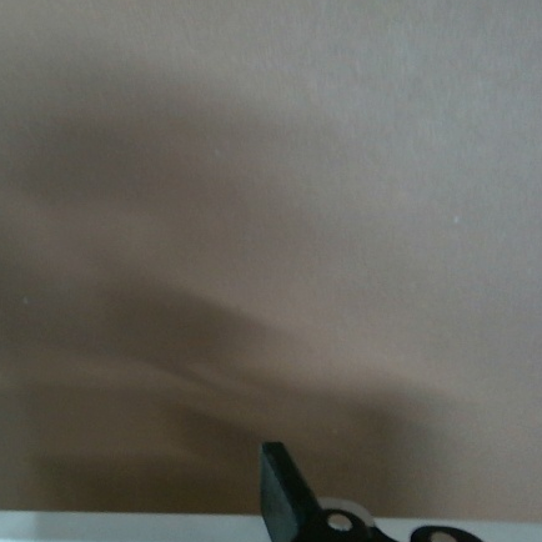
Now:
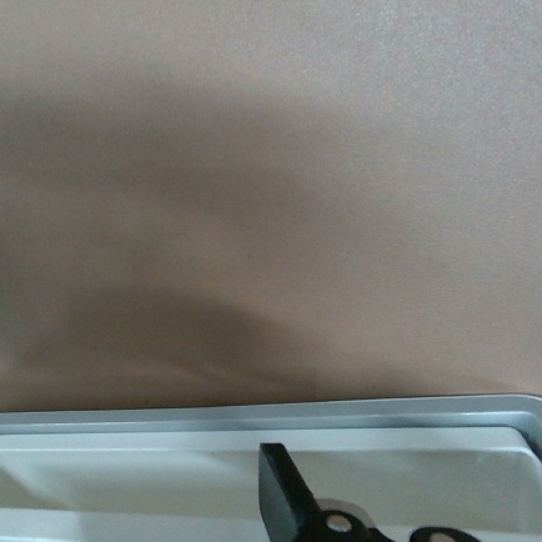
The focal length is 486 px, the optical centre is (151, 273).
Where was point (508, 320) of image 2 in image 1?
out of view
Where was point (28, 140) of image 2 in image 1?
[93, 439]
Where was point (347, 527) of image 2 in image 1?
on the gripper
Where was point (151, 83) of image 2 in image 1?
[209, 422]
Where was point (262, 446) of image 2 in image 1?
on the gripper
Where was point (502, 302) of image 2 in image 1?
out of view
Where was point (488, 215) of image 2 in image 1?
out of view
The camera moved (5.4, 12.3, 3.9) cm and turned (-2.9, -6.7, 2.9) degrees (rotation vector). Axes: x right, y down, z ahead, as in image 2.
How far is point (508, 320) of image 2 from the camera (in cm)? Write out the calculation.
Same point in image 1: out of view, so can't triangulate
Depth by eye ≈ 17.2 cm
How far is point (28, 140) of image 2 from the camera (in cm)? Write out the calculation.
Same point in image 1: (93, 439)
Lens distortion: small
Without the rotation = (93, 439) rotated by (2.9, 6.7, -2.9) degrees = (158, 412)
Shift in y = 412 − 140 = 272 px
Pixels from centre = 412 − 273 = 139 px
Depth = (focal length × move down − pixels from centre × move ahead) / shift = (486 × 12.3 − 139 × 3.9) / 272 = (5977.8 − 542.1) / 272 = 5435.7 / 272 = 20.0 cm
